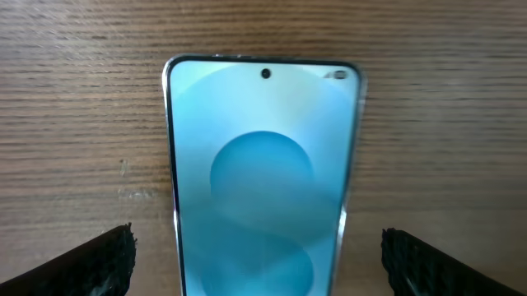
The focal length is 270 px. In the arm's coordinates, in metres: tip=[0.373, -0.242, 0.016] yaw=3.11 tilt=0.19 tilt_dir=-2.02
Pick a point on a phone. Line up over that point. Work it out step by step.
Phone: at (264, 111)
Spot straight below the gripper: (258, 219)
Gap right in the picture ≈ 0.002 m
Gap up in the picture ≈ 0.045 m
Picture right, in the arm's axes = (cos(yaw), sin(yaw)) = (cos(3.11), sin(3.11)) = (-1.000, 0.032)
Picture up, in the arm's axes = (-sin(yaw), cos(yaw)) = (-0.032, -1.000)
Move = gap right * picture right + gap up * picture up = 0.002 * (-1.000, 0.032) + 0.045 * (-0.032, -1.000) = (-0.003, -0.045) m
New position = tip + move = (0.373, -0.242) + (-0.003, -0.045) = (0.370, -0.287) m
Distance to move = sqrt((-0.003)^2 + (-0.045)^2) = 0.045 m
Lined up before moving (within 0.02 m)? 0.045 >= 0.02, so no
